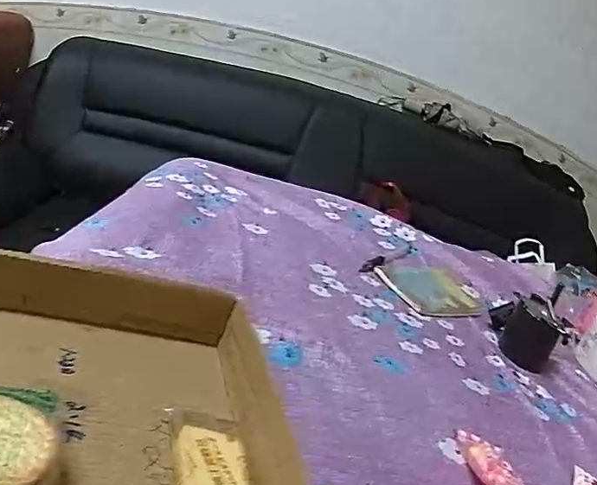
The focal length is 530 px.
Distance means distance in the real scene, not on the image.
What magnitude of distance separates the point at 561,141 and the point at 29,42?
1.833 m

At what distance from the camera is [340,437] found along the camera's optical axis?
0.987 feet

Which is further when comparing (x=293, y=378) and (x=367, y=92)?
(x=367, y=92)

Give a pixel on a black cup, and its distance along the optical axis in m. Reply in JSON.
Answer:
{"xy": [530, 329], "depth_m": 0.488}

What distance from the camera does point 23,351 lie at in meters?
0.258

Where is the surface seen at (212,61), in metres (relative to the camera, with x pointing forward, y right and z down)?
(1.596, -0.231, -0.575)

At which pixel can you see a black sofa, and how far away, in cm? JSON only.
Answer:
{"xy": [198, 121], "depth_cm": 149.3}

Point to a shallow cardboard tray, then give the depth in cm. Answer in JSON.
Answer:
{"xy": [245, 341], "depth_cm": 30.2}

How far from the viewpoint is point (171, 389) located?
0.278m

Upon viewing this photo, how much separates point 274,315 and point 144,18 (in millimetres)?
1550

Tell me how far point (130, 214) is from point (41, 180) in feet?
3.444

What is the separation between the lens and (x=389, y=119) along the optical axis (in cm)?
157.7

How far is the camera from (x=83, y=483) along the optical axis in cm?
19.5

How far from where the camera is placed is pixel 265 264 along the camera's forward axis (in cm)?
48.8

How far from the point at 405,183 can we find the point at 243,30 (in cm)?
69.8

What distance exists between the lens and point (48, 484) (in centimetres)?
16.6

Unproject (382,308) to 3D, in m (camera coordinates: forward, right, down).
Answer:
(0.493, 0.079, 0.058)

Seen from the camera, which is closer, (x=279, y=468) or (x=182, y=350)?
(x=279, y=468)

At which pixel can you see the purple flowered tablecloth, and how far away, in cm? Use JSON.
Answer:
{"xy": [371, 339], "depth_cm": 42.4}

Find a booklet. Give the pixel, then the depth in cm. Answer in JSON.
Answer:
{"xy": [430, 290], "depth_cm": 56.3}

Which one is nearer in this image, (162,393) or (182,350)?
(162,393)

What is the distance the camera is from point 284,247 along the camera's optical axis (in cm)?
54.7
